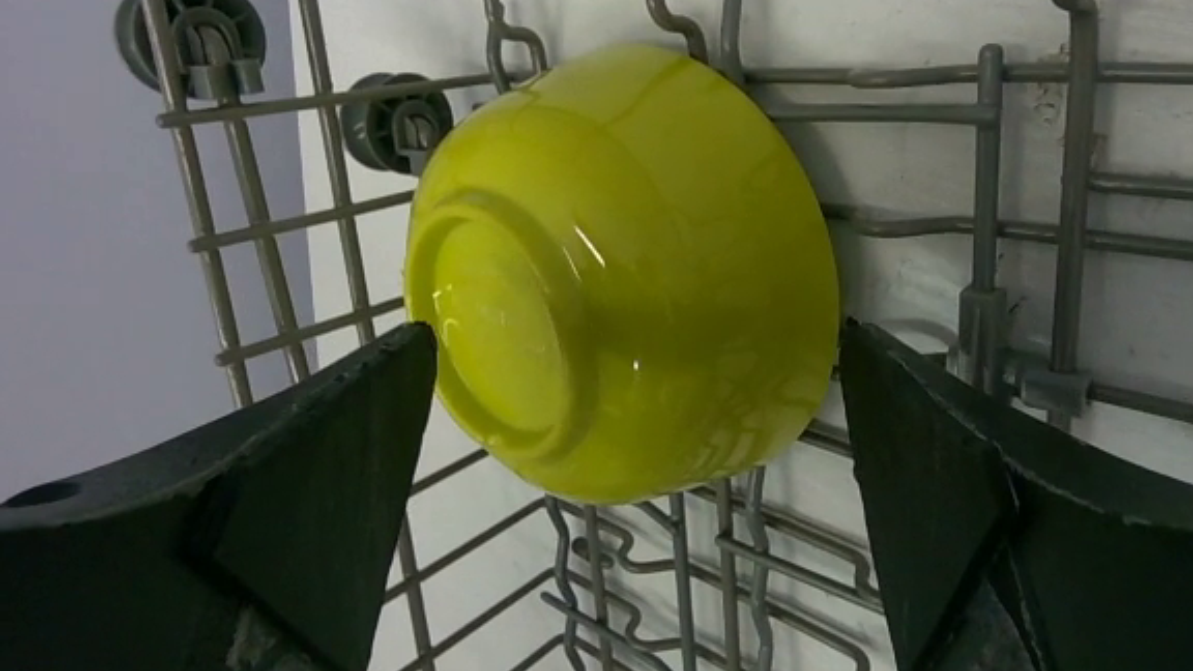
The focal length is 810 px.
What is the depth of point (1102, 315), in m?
0.141
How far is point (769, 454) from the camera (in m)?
0.176
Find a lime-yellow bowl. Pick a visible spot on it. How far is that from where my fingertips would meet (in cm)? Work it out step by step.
Where the fingertips would meet: pixel (631, 382), depth ≈ 14.8 cm
Lime-yellow bowl: pixel (624, 278), depth ≈ 14.5 cm
Ahead = object depth - fingertip depth = 14.5 - 14.8 = -0.3 cm
Right of the fingertips ≈ -0.1 cm
Down from the fingertips ≈ -1.9 cm
Distance = √(ahead² + right² + down²) = √((-0.3)² + (-0.1)² + (-1.9)²) = 1.9 cm
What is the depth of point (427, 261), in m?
0.177
